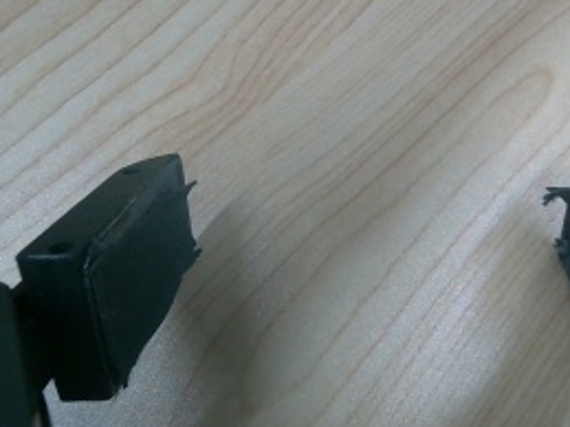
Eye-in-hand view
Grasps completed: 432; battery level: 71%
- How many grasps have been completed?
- 432 grasps have been completed.
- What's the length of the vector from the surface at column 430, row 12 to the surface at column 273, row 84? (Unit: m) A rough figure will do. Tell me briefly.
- About 0.05 m, straight-line.
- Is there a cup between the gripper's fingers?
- No, there is no cup between the fingers.
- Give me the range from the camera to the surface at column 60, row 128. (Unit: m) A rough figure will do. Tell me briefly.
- Maybe 0.12 m.
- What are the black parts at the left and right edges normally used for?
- Gripping and holding objects
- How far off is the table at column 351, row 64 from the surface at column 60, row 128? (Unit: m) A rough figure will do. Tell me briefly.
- Around 0.07 m, point to point.
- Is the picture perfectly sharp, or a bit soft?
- A bit soft and grainy
